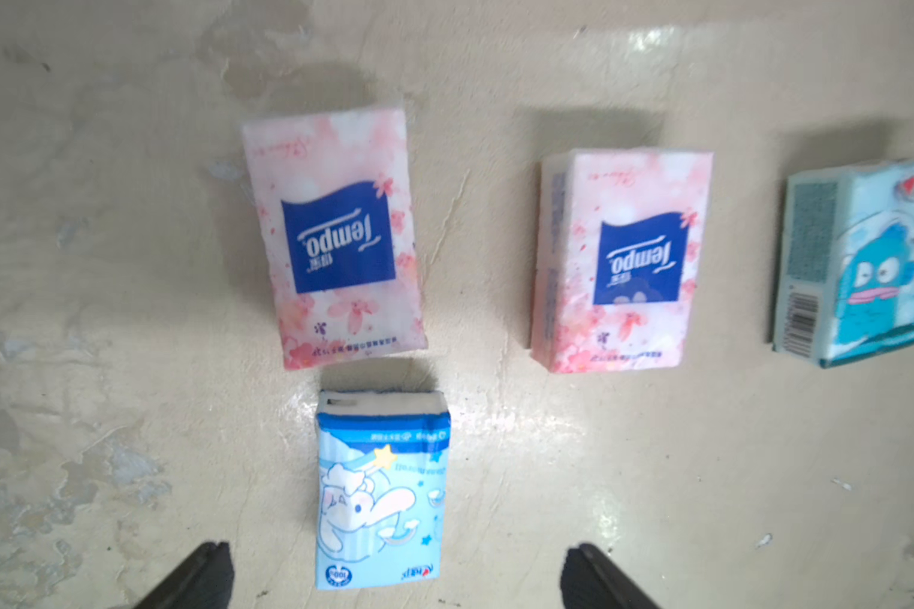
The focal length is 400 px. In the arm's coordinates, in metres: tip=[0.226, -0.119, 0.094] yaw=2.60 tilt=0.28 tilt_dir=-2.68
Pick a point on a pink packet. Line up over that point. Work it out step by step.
Pink packet: pixel (338, 235)
Where the gripper would land: (379, 448)
Offset right in the image ~ -0.011 m
Offset up in the image ~ 0.069 m
Image right, in the arm's axes = (cos(yaw), sin(yaw)) = (cos(2.60), sin(2.60)) = (-0.857, 0.516)
Image up, in the arm's axes = (-sin(yaw), cos(yaw)) = (-0.516, -0.857)
Move = offset right * image right + offset up * image up = -0.011 * (-0.857, 0.516) + 0.069 * (-0.516, -0.857) = (-0.026, -0.065) m
Goal = tip + move = (0.226, -0.119) + (-0.026, -0.065) = (0.200, -0.184) m
Distance to move = sqrt((-0.026)**2 + (-0.065)**2) = 0.070 m
Already lined up (within 0.02 m)? 0.070 >= 0.02, so no
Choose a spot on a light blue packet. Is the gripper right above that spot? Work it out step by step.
Light blue packet: pixel (380, 490)
Where the gripper would land: (379, 448)
Offset right in the image ~ 0.000 m
Offset up in the image ~ -0.017 m
Image right, in the arm's axes = (cos(yaw), sin(yaw)) = (cos(2.60), sin(2.60)) = (-0.857, 0.516)
Image up, in the arm's axes = (-sin(yaw), cos(yaw)) = (-0.516, -0.857)
Move = offset right * image right + offset up * image up = 0.000 * (-0.857, 0.516) + (-0.017) * (-0.516, -0.857) = (0.009, 0.015) m
Goal = tip + move = (0.226, -0.119) + (0.009, 0.015) = (0.235, -0.104) m
Distance to move = sqrt(0.009**2 + 0.015**2) = 0.017 m
Lined up (within 0.02 m)? 0.017 < 0.02, so yes
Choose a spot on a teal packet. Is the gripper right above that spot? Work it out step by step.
Teal packet: pixel (871, 255)
Where the gripper would land: (379, 448)
Offset right in the image ~ 0.184 m
Offset up in the image ~ 0.061 m
Image right, in the arm's axes = (cos(yaw), sin(yaw)) = (cos(2.60), sin(2.60)) = (-0.857, 0.516)
Image up, in the arm's axes = (-sin(yaw), cos(yaw)) = (-0.516, -0.857)
Move = offset right * image right + offset up * image up = 0.184 * (-0.857, 0.516) + 0.061 * (-0.516, -0.857) = (-0.189, 0.043) m
Goal = tip + move = (0.226, -0.119) + (-0.189, 0.043) = (0.037, -0.076) m
Distance to move = sqrt((-0.189)**2 + 0.043**2) = 0.194 m
Lined up (within 0.02 m)? 0.194 >= 0.02, so no
